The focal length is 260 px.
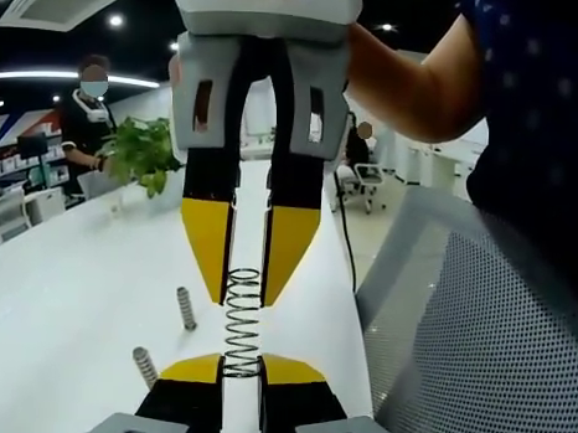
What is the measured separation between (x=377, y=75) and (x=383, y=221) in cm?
286.2

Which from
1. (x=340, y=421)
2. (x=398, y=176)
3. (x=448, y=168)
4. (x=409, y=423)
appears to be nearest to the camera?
(x=340, y=421)

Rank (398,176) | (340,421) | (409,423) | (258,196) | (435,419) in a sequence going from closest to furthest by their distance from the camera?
(340,421), (435,419), (409,423), (258,196), (398,176)

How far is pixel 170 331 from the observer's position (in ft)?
0.90

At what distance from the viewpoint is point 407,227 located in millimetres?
297

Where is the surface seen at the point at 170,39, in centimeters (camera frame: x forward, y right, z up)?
(321.8, -175.7, 293.9)

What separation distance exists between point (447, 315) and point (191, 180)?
9.59 inches

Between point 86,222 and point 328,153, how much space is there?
96.0 centimetres

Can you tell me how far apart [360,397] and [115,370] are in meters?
0.25

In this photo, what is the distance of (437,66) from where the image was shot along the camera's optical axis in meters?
0.25

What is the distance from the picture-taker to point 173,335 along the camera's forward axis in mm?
267

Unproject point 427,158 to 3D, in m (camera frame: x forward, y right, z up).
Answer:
(3.407, 2.050, 0.864)

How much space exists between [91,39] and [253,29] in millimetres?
4322

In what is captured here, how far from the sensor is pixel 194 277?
1.318 feet

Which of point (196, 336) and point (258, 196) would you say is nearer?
point (196, 336)

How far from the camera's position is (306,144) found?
0.11 metres

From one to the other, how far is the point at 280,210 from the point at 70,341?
0.34 metres

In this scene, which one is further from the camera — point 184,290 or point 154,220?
point 154,220

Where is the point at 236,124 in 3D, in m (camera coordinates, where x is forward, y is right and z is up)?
(0.112, -0.023, 0.042)

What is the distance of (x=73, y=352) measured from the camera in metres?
0.21

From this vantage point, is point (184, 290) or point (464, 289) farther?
point (184, 290)

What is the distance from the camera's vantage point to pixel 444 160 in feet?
10.24

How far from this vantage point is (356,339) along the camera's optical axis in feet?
0.88
